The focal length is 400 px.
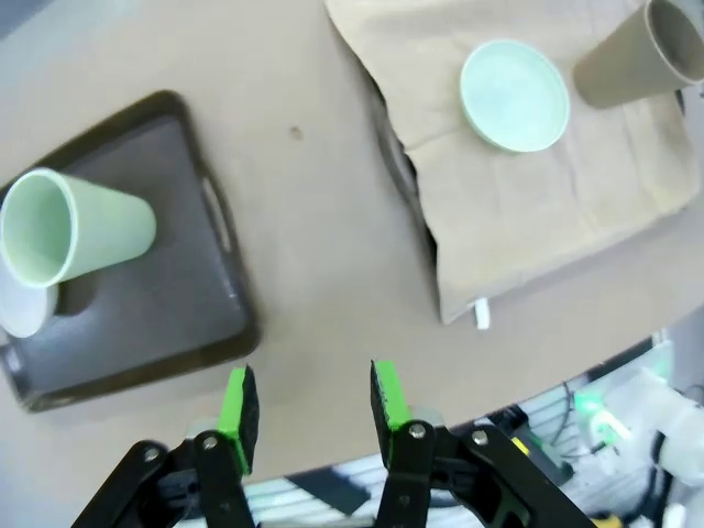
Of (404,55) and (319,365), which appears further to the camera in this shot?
(319,365)

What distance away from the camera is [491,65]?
323 millimetres

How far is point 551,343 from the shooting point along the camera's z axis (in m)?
0.412

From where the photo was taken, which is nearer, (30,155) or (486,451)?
(486,451)

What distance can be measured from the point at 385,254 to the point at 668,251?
0.383m

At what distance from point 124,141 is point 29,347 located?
0.991ft

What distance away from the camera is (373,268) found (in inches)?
15.79

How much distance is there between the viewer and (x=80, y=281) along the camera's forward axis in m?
0.397

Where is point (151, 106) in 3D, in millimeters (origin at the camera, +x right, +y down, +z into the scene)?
(-199, -172, 356)

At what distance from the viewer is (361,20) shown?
34.5 centimetres

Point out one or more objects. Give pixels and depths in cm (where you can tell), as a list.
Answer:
- green cup [66, 228]
- mat [528, 210]: 38.3 cm
- green bowl [514, 96]: 32.7 cm

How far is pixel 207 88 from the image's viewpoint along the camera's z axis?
1.232 feet

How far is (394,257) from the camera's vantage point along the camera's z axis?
15.74 inches

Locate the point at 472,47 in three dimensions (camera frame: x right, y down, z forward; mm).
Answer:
(136, -237, 362)

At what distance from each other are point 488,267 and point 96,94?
0.480 meters

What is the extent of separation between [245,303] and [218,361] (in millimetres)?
66

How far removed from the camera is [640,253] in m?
0.400

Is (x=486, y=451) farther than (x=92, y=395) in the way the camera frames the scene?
No
